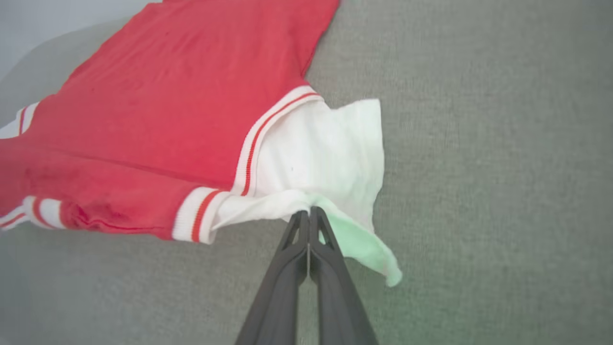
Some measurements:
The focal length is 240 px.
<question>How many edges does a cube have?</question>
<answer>twelve edges</answer>
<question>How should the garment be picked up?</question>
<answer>Pinch a fold of the fabric gently and lift slowly so it doesn't snag or slip.</answer>
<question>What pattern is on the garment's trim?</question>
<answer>red and white stripes</answer>
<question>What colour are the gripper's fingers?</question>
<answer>Black</answer>
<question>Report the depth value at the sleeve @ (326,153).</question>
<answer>16.0 centimetres.</answer>
